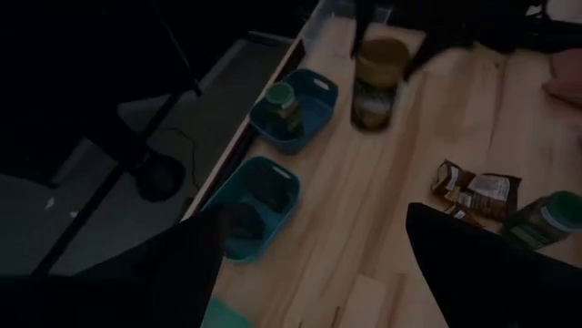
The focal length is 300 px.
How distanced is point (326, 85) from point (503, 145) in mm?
317

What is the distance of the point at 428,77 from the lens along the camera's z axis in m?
0.579

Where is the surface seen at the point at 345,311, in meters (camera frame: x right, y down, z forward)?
(0.071, 0.197, 0.401)

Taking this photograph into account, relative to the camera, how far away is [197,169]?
5.020ft

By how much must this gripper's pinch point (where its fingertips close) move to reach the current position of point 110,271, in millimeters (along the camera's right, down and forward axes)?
(-47, 2, -51)

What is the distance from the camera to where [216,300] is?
422 mm

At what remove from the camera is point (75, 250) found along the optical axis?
1378 mm

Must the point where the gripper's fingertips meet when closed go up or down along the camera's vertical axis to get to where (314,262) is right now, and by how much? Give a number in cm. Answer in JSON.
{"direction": "down", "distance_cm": 12.3}

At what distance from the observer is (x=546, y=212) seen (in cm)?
33.3

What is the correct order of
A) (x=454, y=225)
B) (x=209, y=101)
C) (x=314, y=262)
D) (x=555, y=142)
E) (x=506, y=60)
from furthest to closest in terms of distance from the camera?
(x=209, y=101) > (x=506, y=60) > (x=555, y=142) > (x=314, y=262) > (x=454, y=225)

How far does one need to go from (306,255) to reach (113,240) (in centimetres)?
130.2

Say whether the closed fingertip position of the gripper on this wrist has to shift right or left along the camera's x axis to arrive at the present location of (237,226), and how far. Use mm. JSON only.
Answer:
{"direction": "left", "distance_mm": 87}

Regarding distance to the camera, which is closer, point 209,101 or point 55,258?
point 55,258

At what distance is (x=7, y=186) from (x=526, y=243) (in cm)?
222.6

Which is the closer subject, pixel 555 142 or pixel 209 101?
pixel 555 142

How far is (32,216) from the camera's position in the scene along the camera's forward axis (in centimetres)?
148.8

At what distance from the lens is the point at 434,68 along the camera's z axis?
58.9 centimetres

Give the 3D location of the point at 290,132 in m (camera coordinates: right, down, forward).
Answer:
(-0.004, -0.059, 0.509)

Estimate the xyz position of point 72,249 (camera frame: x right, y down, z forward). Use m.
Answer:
(-1.048, 0.390, 1.382)

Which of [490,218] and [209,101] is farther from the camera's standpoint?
[209,101]

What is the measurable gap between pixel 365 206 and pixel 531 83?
40.8 cm

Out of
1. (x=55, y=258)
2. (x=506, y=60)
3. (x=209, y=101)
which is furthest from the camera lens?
(x=209, y=101)

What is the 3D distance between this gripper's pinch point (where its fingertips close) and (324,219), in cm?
36.4

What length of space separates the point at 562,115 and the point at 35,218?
2062mm

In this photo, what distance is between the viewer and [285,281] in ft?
1.402

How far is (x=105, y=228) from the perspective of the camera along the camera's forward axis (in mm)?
1417

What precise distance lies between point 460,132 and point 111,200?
157.7 cm
